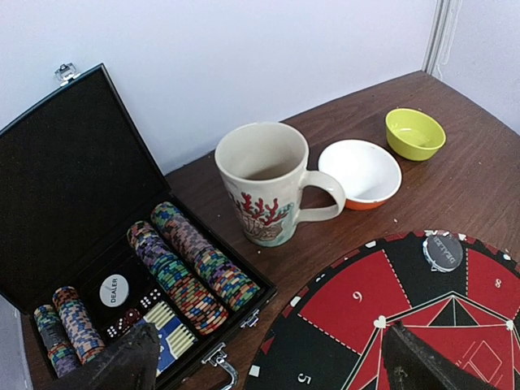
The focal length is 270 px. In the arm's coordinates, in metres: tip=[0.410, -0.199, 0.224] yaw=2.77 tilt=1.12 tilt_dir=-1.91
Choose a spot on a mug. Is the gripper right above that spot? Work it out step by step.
Mug: pixel (262, 158)
Going straight down, the gripper lands at: (284, 374)
Error right in the image ≈ -0.017 m
Error up in the image ≈ 0.226 m
Image right, in the arm's axes = (cos(yaw), sin(yaw)) = (cos(2.77), sin(2.77)) = (-0.932, 0.363)
Image up, in the arm's axes = (-sin(yaw), cos(yaw)) = (-0.363, -0.932)
Move = error right × image right + error up × image up = -0.017 × (-0.932, 0.363) + 0.226 × (-0.363, -0.932) = (-0.066, -0.217) m
Goal = tip + move = (0.410, -0.199) + (-0.066, -0.217) = (0.344, -0.416) m
Length of the move = √((-0.066)² + (-0.217)²) = 0.227 m
Lined up (within 0.02 m)? 0.227 ≥ 0.02, so no
